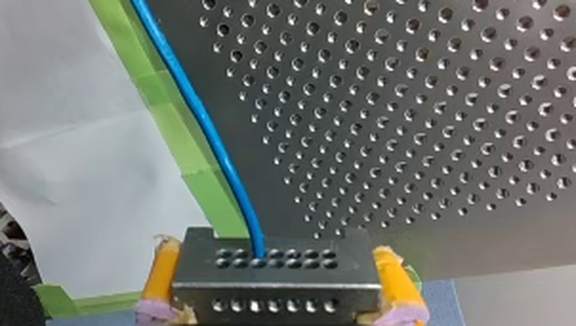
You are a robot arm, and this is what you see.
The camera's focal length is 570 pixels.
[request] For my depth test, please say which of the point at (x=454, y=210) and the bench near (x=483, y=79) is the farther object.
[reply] the point at (x=454, y=210)
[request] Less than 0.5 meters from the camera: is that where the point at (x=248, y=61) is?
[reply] yep
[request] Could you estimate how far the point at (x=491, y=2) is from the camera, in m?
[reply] roughly 0.342 meters
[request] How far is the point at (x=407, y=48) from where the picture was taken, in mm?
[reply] roughly 370 millimeters
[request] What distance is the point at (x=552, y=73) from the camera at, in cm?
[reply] roughly 35.7 centimeters
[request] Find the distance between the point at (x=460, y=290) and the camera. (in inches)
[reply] roughly 25.9 inches
